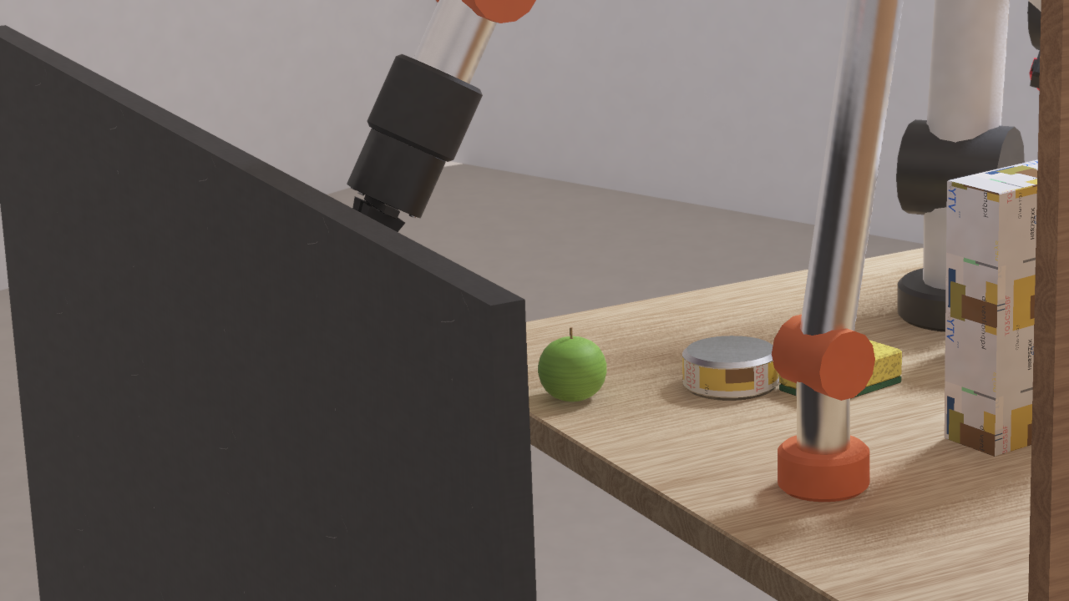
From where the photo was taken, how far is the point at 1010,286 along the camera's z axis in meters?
2.02

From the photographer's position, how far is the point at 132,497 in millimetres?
1974

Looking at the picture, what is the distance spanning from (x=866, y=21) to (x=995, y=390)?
0.34m

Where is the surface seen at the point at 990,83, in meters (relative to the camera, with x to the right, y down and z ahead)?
(0.421, -0.200, 2.339)

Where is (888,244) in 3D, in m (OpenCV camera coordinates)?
(0.860, -0.135, 6.154)

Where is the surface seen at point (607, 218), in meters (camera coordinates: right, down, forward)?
(0.187, -0.211, 6.491)

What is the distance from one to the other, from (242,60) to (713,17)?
121.6 cm

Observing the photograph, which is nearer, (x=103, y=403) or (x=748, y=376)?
(x=103, y=403)

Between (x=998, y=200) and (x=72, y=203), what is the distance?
28.68 inches

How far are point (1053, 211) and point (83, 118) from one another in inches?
31.13

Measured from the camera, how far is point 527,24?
6832 mm

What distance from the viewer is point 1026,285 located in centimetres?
202.9

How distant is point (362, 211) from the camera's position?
1.70m

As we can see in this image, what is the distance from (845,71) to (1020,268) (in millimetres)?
237

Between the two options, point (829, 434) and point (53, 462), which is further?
point (53, 462)

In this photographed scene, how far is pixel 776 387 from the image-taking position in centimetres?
223.7

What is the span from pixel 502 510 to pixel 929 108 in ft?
3.71

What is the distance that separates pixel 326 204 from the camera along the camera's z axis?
152.8 cm

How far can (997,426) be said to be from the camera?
204.5 cm

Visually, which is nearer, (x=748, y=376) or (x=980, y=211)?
(x=980, y=211)

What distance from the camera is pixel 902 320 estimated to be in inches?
94.95
